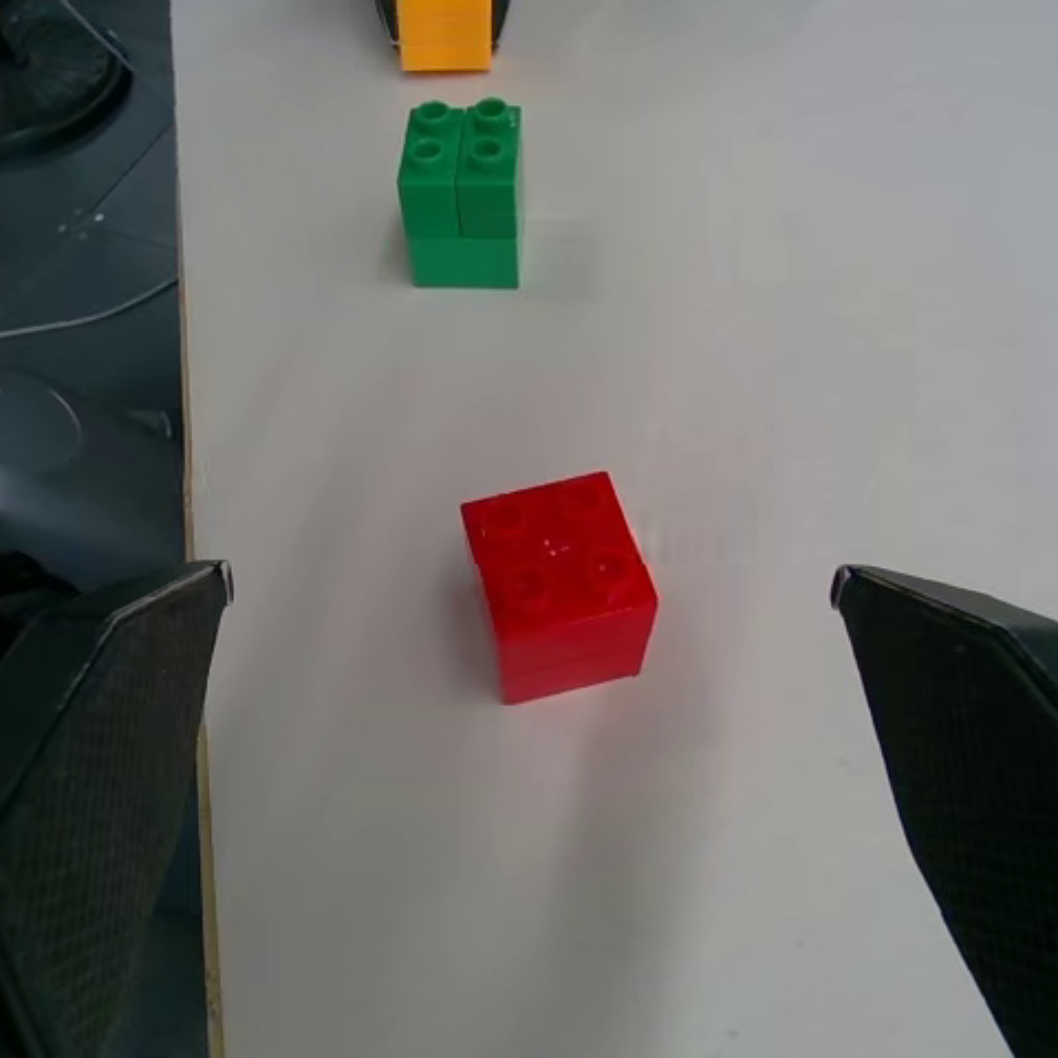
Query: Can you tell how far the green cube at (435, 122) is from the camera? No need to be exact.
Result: 22 cm
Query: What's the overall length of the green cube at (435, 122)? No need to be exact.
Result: 4 cm
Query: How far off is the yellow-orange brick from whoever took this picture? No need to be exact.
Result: 29 cm
